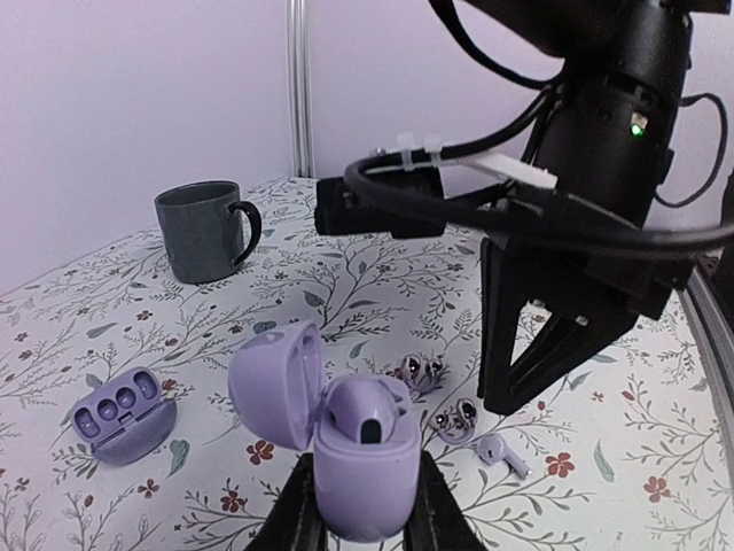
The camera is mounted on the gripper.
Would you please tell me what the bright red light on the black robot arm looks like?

The light is green, not red.

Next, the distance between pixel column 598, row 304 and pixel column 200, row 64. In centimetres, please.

My estimate is 65.0 cm.

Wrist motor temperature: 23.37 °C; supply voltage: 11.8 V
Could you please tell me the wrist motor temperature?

The wrist motor temperature is 23.37 °C.

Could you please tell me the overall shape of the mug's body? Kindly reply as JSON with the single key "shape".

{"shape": "cylindrical"}

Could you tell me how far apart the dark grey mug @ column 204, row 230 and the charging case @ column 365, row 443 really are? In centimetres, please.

It comes to 33.0 cm.

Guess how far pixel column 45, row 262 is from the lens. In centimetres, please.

It's roughly 40.1 cm from the lens.

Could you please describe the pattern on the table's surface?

It has a pattern of leafy vines and small flowers on a pale background.

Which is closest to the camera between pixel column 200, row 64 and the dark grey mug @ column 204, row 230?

Going with the dark grey mug @ column 204, row 230.

